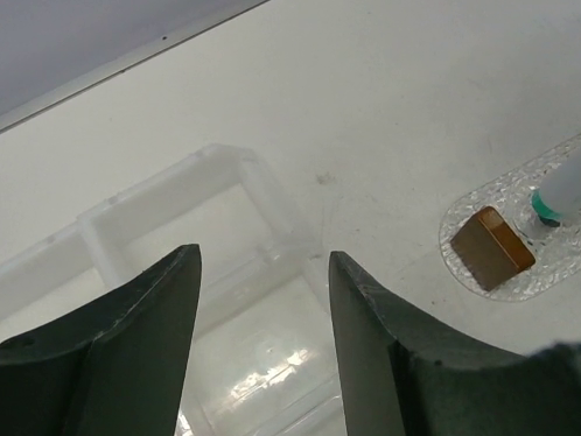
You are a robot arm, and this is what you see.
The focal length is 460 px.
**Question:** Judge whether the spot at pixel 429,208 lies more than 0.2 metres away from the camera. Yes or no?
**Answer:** yes

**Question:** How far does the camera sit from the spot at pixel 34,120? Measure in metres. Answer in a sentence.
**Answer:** The spot at pixel 34,120 is at a depth of 0.541 metres.

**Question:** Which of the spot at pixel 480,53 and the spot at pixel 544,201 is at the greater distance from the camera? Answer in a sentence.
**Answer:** Between the spot at pixel 480,53 and the spot at pixel 544,201, the more distant from the lens is the spot at pixel 480,53.

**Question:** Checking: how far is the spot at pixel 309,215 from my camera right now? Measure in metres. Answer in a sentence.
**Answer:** Looking through the camera, the spot at pixel 309,215 is about 0.485 metres away.

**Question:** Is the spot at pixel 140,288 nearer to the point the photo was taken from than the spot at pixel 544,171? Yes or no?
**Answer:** yes

